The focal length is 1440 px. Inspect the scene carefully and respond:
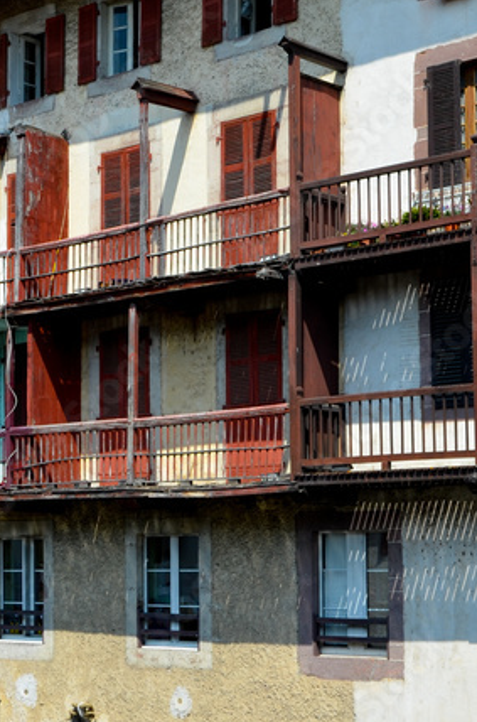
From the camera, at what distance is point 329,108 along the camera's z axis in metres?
21.3

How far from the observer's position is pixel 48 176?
2516cm

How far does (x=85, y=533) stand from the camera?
2400 centimetres

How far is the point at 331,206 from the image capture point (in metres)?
21.0

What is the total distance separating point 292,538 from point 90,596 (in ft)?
14.5

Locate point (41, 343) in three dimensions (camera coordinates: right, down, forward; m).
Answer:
(-3.38, -0.30, 24.53)

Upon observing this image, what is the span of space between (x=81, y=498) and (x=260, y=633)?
359 centimetres

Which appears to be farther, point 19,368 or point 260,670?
point 19,368

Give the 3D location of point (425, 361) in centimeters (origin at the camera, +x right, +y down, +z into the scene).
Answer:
(261, 2, 2012)

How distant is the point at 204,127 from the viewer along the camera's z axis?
77.1ft

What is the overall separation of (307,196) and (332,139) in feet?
3.94

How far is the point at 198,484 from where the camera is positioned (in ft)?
70.9

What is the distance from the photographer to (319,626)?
68.2 ft

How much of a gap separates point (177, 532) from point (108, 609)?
77.8 inches

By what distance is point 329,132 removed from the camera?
21303 millimetres

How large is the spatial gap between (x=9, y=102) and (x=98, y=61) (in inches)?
87.0

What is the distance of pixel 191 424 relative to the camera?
22251 millimetres

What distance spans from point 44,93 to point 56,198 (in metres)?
2.20

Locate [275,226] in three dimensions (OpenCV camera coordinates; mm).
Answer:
(555, -2012, 21832)

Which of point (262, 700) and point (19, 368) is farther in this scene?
point (19, 368)
